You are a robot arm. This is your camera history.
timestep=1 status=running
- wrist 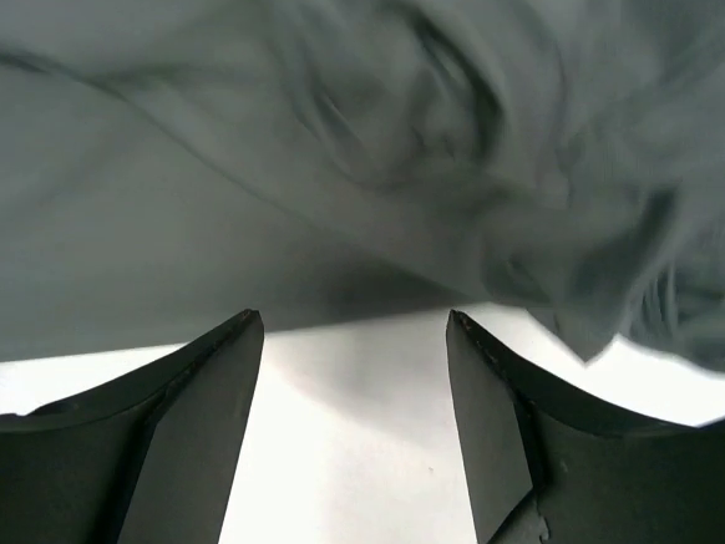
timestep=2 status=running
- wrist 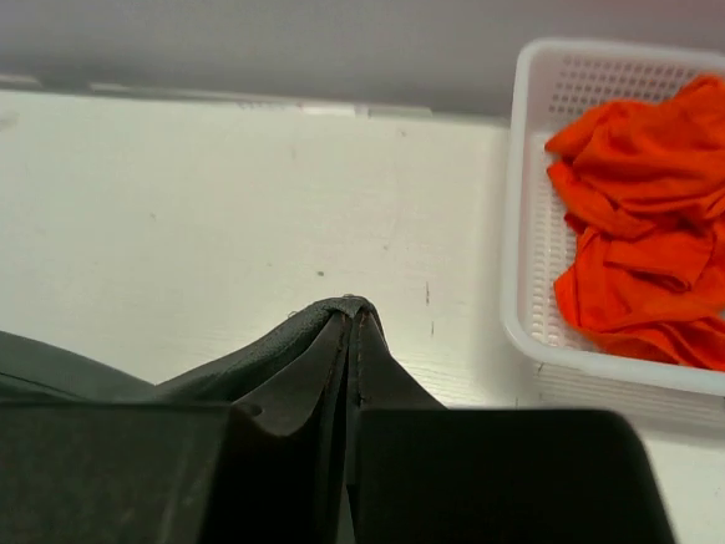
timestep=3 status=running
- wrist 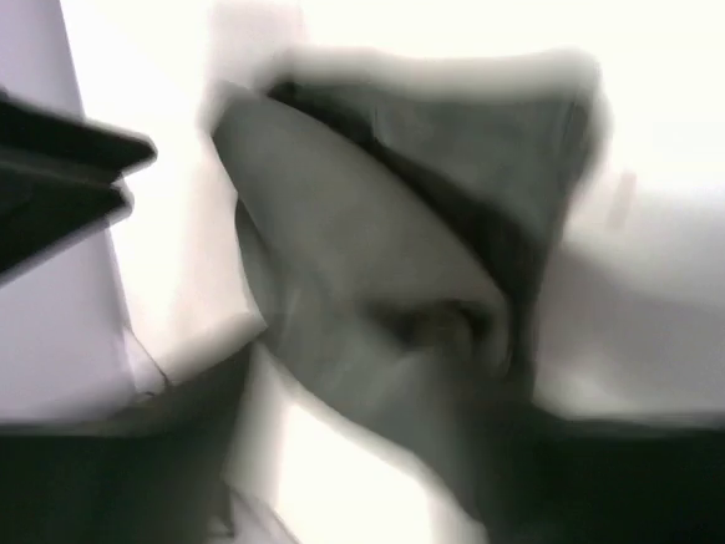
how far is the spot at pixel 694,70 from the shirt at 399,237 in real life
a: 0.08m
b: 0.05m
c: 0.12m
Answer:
c
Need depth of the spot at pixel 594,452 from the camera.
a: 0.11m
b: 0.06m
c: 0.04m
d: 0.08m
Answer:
c
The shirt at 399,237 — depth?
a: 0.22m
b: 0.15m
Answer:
a
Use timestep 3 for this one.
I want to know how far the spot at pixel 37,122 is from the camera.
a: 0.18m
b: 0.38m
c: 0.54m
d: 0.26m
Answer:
d
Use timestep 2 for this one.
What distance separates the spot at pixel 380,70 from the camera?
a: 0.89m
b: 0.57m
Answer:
b
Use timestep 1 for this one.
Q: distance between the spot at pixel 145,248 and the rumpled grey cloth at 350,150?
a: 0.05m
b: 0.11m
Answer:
b
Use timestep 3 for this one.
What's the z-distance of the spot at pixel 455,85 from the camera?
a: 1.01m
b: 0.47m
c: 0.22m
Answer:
c
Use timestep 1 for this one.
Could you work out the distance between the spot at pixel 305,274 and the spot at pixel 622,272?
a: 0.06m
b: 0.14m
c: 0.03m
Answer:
b
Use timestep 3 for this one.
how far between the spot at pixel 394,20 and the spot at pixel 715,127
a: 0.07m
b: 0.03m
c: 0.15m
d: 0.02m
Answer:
c
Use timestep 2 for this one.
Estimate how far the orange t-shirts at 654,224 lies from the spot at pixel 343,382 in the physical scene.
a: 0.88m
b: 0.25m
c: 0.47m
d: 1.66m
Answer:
c
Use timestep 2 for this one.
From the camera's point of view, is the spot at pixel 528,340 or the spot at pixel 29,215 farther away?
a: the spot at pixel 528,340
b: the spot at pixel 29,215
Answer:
b
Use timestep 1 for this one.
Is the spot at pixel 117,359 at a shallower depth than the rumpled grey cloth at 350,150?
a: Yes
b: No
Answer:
b
